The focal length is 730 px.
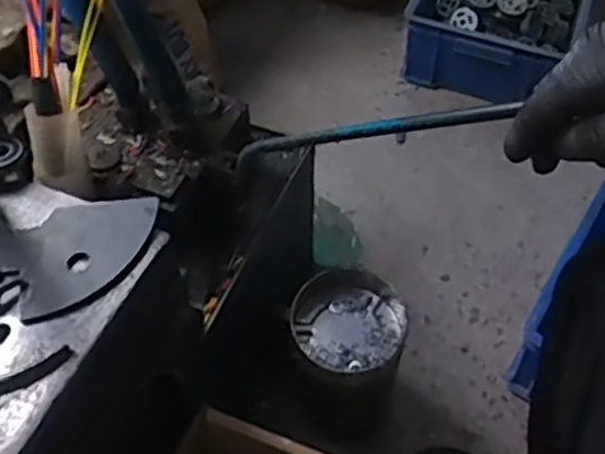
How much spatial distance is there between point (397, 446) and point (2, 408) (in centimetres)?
54.8

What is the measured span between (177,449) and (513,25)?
2.920ft

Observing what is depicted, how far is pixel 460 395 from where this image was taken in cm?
98.0

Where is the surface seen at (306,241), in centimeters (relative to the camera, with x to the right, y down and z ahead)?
(0.7, 1.9, 97.9)

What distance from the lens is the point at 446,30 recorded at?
1217 mm

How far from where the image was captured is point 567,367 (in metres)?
0.512

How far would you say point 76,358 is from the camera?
520 millimetres

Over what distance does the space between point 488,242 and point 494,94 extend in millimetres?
317

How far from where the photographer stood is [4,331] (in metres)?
0.531

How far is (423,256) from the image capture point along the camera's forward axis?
1.122 metres

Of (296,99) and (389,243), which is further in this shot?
(296,99)

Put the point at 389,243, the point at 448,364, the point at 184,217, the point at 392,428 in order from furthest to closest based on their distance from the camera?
the point at 389,243, the point at 448,364, the point at 392,428, the point at 184,217

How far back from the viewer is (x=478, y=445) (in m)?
0.934

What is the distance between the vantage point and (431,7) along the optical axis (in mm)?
1310

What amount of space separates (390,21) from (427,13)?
13.9 cm

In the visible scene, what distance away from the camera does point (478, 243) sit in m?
1.132

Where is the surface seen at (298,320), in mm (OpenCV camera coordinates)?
(-3, 105, 845)

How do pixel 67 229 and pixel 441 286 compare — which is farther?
pixel 441 286

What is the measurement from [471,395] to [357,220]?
32.2cm

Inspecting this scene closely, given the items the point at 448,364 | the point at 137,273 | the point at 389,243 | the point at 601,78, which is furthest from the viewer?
the point at 389,243

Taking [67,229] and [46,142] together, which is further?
[46,142]

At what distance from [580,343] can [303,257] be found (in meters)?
0.506

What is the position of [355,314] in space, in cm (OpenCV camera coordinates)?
(6.2, 9.8, 84.3)
